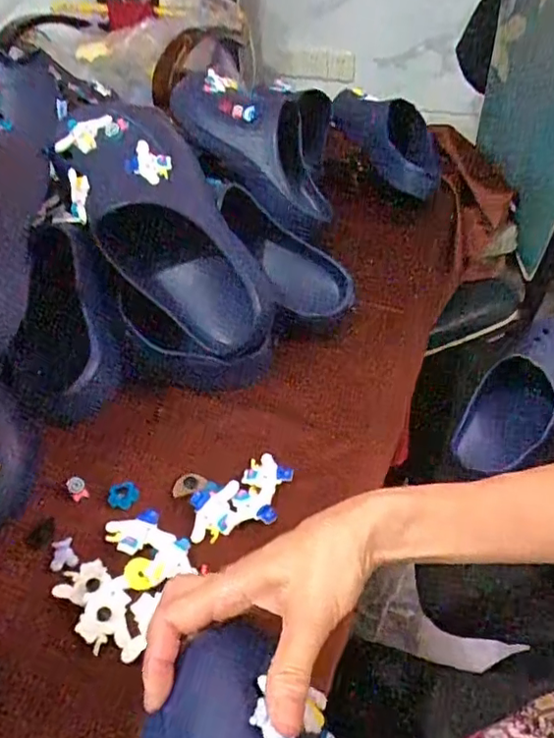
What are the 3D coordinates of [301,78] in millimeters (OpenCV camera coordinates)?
(97, -1177, 2327)

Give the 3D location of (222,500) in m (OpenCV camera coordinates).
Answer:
(-0.046, 0.111, 0.488)

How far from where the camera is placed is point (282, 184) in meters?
0.791

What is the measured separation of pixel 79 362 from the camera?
557mm

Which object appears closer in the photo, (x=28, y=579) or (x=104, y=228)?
(x=28, y=579)

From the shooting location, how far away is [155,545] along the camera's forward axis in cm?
45.6

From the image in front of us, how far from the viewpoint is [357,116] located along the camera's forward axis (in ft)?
3.054

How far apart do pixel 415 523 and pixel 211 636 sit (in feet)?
0.430

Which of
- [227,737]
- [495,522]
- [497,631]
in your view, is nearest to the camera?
[227,737]

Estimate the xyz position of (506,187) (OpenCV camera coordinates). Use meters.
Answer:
(0.410, -0.324, 1.030)

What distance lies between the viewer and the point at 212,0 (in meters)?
1.876

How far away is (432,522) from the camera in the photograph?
1.107 feet

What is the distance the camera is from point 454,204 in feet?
3.087

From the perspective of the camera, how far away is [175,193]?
1.787ft

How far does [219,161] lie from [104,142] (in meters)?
0.280

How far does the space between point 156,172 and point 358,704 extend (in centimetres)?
50.4

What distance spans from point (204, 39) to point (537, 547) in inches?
58.37

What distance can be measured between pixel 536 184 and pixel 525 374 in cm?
42.0

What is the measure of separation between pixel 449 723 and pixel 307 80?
7.740 feet

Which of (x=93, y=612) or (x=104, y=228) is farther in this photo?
(x=104, y=228)

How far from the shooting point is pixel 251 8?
2.344 m

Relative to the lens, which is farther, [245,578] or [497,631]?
[497,631]

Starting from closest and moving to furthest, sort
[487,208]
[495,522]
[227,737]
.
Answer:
[227,737]
[495,522]
[487,208]
